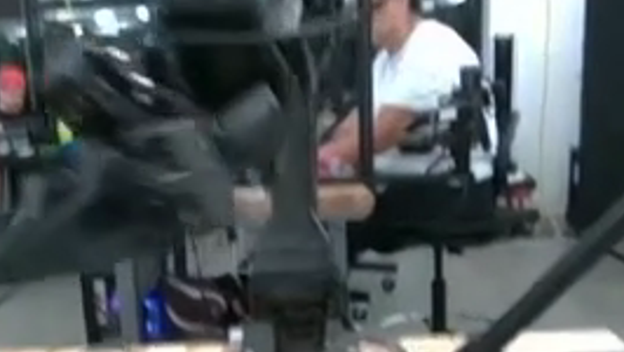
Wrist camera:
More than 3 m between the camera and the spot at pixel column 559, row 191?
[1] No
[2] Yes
2

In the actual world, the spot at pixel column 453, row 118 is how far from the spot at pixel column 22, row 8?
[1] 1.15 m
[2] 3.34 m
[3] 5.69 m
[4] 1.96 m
2

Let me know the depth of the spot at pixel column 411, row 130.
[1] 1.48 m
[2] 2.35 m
2

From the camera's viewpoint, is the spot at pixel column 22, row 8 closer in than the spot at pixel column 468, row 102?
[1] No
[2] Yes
1

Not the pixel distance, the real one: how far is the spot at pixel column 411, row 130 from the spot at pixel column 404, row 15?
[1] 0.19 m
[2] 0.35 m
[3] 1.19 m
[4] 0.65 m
2

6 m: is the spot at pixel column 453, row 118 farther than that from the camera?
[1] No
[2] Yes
1

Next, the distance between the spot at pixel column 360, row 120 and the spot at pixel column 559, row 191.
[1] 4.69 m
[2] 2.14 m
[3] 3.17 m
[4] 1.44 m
3

